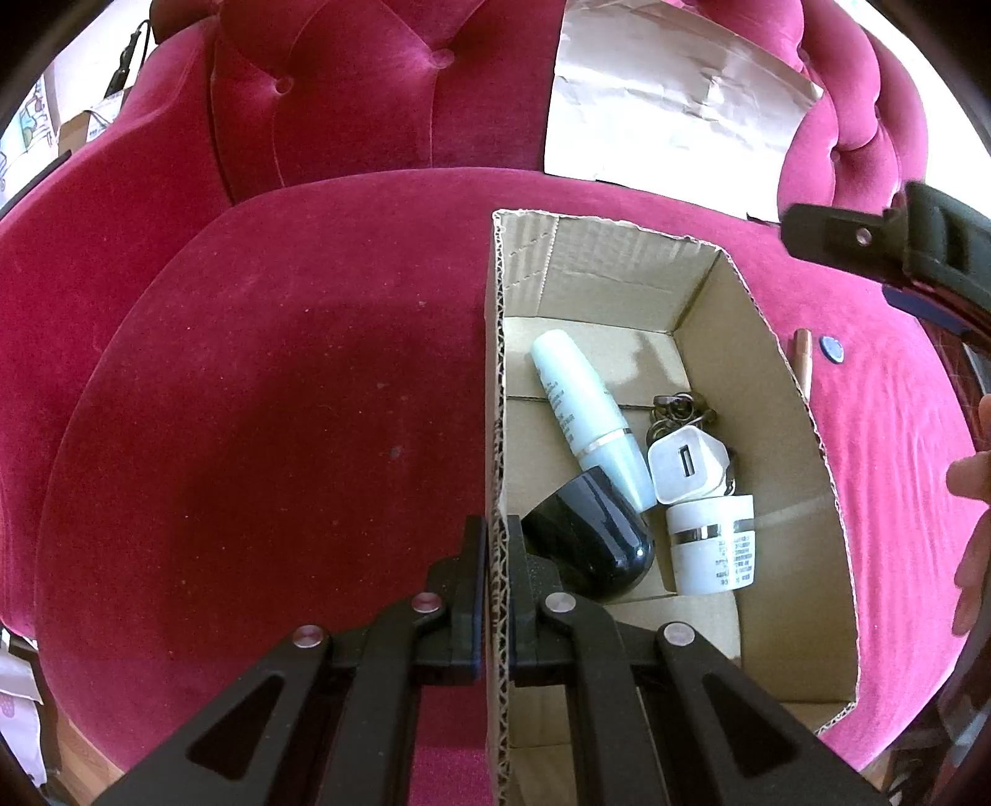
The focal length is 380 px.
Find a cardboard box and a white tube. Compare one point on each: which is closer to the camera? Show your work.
Cardboard box: pixel (662, 314), depth ≈ 19.3 cm
White tube: pixel (593, 423), depth ≈ 15.0 cm
Compare the depths: 15.0 < 19.3
Closer: white tube
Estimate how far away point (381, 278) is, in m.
0.23
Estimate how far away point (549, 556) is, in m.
0.12
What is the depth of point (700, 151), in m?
0.29
